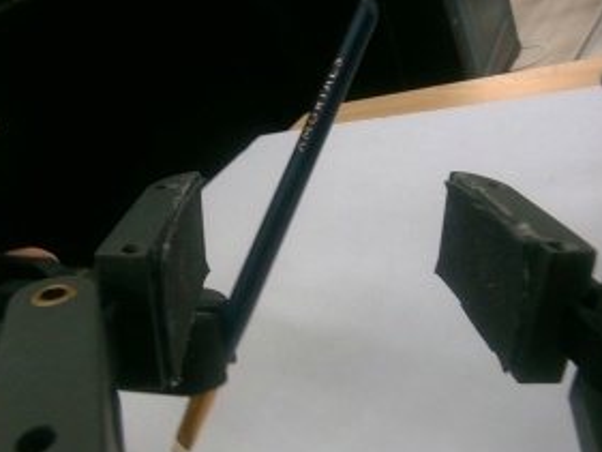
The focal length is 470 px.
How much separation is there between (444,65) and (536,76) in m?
1.083

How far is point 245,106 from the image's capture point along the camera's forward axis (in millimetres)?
1459

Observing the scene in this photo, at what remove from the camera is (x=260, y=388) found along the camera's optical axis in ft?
0.887

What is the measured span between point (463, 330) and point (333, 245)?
0.435ft

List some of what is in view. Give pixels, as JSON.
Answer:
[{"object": "brush", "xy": [309, 157]}]

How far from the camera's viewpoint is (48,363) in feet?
0.195

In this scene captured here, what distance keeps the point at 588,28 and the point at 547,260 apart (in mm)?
2404

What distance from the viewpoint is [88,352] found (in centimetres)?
6.1

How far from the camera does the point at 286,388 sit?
0.262m

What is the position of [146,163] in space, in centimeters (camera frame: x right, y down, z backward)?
(-40.7, -16.4, -121.5)

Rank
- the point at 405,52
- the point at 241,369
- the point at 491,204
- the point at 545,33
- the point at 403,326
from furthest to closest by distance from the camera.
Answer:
the point at 545,33 → the point at 405,52 → the point at 241,369 → the point at 403,326 → the point at 491,204

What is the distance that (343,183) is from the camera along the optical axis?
16.62 inches

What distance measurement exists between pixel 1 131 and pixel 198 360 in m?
1.057

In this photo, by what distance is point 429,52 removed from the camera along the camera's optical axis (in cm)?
141.9

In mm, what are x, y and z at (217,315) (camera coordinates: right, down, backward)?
(-23, 25, -127)

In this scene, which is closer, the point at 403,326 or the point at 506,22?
the point at 403,326

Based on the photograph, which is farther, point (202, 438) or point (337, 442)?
point (202, 438)

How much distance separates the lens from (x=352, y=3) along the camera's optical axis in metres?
1.337
